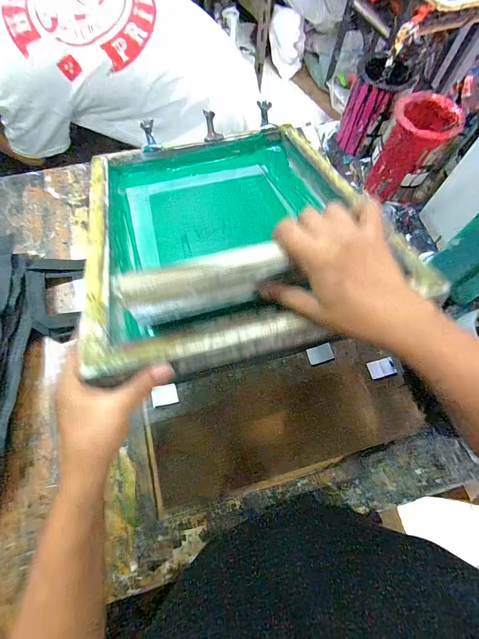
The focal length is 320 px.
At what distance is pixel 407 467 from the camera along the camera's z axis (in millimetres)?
467

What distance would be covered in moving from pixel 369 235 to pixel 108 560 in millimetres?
493

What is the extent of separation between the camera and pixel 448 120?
20.41 inches

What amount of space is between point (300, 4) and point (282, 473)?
2434 mm

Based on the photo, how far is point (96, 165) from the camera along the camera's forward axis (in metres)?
0.587

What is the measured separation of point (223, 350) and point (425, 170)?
50.4 cm

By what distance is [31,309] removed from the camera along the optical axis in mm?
521

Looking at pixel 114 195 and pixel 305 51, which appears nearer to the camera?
pixel 114 195

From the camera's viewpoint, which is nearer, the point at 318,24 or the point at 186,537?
the point at 186,537

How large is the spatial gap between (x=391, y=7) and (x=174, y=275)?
1810 millimetres

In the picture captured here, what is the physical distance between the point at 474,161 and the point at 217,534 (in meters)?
0.649

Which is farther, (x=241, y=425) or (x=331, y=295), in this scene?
(x=241, y=425)

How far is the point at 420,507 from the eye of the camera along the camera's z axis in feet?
4.218

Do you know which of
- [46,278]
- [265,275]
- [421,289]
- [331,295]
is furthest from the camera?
[46,278]

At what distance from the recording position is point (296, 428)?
0.492m

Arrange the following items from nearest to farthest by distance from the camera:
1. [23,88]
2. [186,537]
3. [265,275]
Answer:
[265,275]
[186,537]
[23,88]

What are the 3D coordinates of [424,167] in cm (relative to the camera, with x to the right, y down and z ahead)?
(31.9, -26.2, 55.3)

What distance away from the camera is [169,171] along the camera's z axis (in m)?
0.632

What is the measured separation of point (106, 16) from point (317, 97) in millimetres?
2060

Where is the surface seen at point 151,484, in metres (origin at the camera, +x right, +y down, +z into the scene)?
(-0.124, 0.231, 0.452)

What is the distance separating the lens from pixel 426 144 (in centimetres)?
51.4

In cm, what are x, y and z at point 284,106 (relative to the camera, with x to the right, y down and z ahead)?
(31.4, -147.9, 223.4)

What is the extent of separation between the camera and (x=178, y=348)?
0.321 metres
